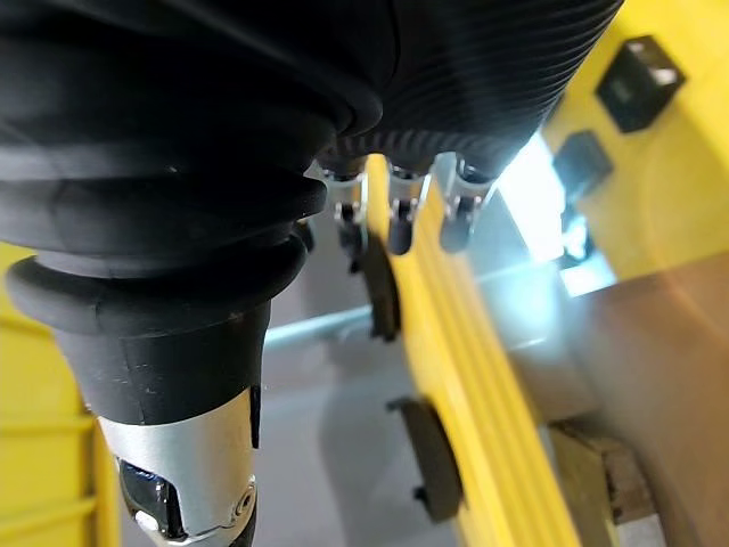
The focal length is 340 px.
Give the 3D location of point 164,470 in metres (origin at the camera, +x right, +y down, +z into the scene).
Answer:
(-0.041, 0.039, 0.073)

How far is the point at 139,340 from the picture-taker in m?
0.056

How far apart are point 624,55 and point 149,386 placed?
0.735 meters

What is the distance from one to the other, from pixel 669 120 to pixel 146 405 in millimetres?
713

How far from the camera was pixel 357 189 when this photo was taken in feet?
0.524

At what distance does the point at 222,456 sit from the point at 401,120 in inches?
3.63

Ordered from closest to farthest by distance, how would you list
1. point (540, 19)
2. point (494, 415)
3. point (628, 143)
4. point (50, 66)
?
1. point (50, 66)
2. point (540, 19)
3. point (494, 415)
4. point (628, 143)

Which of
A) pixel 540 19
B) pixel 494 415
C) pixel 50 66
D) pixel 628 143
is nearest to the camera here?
pixel 50 66

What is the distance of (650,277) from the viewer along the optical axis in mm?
476

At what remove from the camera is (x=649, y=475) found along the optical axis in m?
0.411

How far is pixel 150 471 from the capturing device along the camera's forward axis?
2.87 inches

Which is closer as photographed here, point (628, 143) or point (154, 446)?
point (154, 446)

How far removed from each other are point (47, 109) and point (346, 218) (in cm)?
13.7

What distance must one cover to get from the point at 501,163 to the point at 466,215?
0.040 m

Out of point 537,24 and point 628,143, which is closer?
point 537,24

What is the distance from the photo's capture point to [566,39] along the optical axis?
0.065m

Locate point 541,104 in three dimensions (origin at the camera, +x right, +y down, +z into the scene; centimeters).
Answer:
(4.5, -4.5, 8.3)

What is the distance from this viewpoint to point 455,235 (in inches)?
6.26

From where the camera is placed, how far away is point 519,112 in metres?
0.084

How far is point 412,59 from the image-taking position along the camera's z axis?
6.7 centimetres

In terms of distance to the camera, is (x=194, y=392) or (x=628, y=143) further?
(x=628, y=143)

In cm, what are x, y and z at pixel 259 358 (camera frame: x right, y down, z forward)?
(-2.2, 1.6, 7.8)
